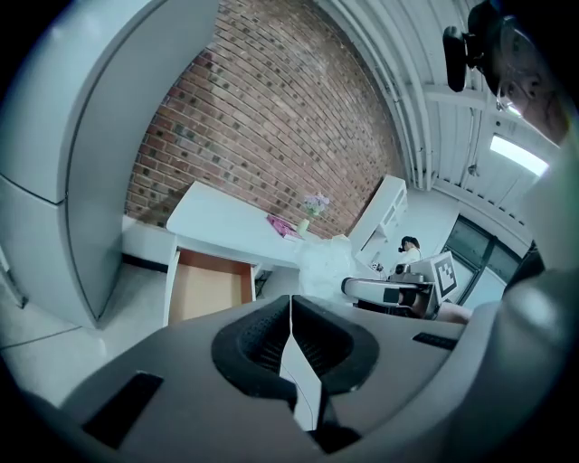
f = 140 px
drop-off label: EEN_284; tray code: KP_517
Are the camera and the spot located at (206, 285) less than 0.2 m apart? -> no
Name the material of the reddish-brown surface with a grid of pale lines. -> Brick wall
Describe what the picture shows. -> A fisheye view past a dark gripper shows a room with a brick wall, a white table with a pulled-out drawer, flowers, a large pale cabinet-like object on the left, and people at the right.
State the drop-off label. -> The drop-off label is EEN_284.
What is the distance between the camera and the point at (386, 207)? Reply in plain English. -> Its depth is about 1.58 m.
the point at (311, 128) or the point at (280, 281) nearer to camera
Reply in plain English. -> The point at (311, 128) is nearer the lens.
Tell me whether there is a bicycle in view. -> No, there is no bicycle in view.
